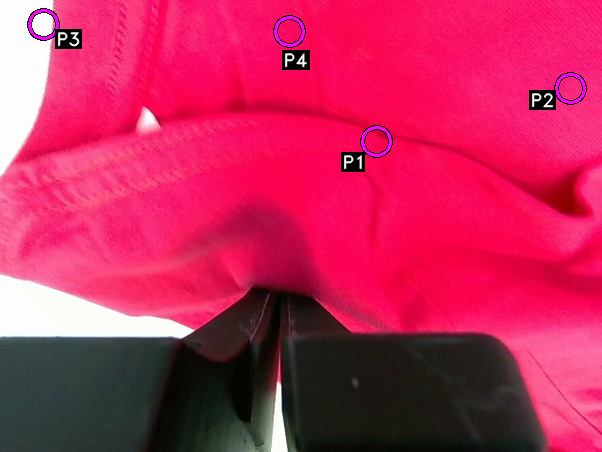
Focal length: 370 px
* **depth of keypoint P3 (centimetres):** 10
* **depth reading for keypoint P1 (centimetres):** 11
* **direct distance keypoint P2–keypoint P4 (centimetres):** 8
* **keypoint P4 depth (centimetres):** 10
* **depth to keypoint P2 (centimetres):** 10
